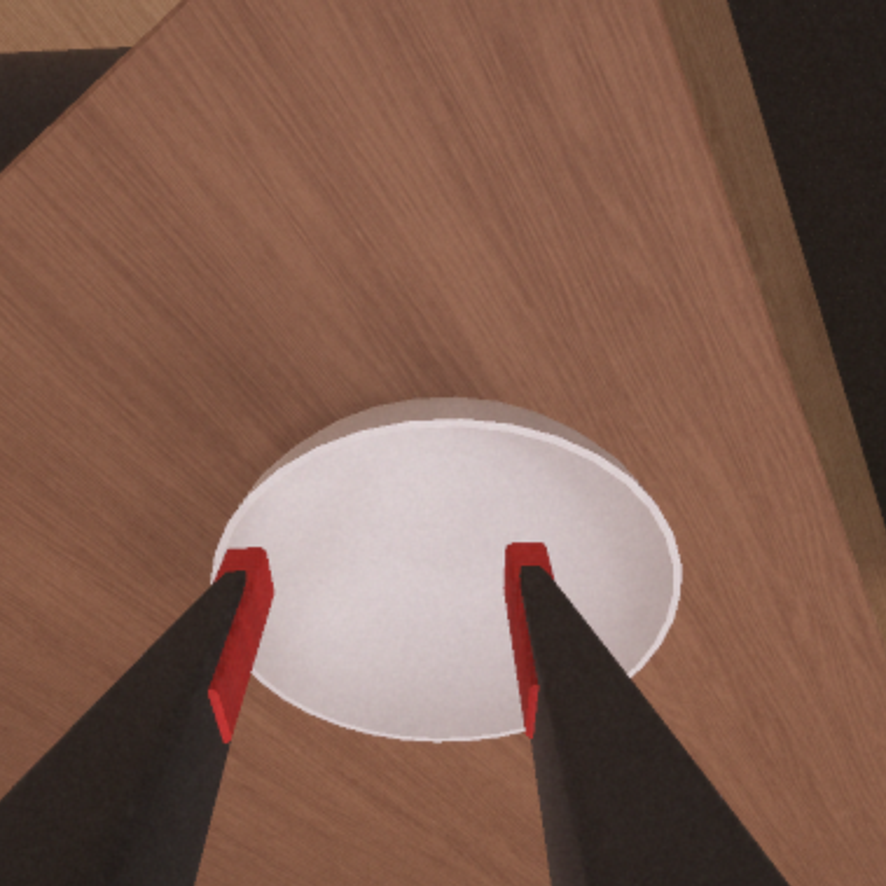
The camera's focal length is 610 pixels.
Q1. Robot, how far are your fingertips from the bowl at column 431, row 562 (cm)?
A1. approximately 20.4 cm

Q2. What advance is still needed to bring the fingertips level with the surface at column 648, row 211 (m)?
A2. approximately 0.147 m

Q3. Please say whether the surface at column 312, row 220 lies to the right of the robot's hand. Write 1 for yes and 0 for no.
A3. 0

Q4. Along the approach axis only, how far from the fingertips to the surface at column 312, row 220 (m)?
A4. approximately 0.147 m

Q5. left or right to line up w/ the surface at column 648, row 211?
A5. right

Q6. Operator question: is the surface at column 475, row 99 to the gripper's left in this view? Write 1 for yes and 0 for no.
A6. 0

